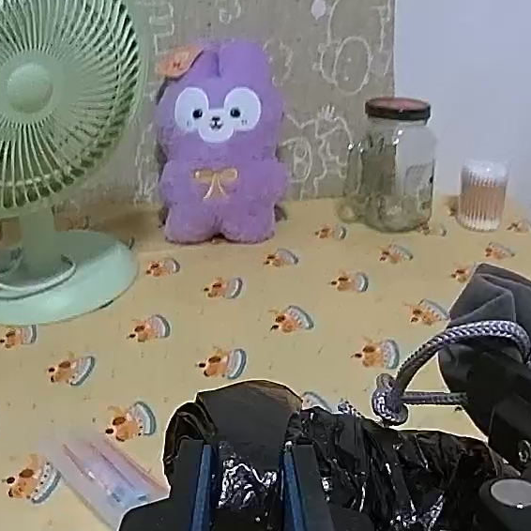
Teleop here, how wide is the purple plush toy so I can set the jaws? Measure in centimeters. Tell me briefly.
Edge to edge, the purple plush toy spans 12.4 cm.
If you measured straight from the green fan near x=7, y=66 to the purple plush toy near x=220, y=108 with a ruler, what would you get? Measure in centimeters. Use a full sentence.
The estimated distance from the purple plush toy near x=220, y=108 to the green fan near x=7, y=66 is 27.1 cm.
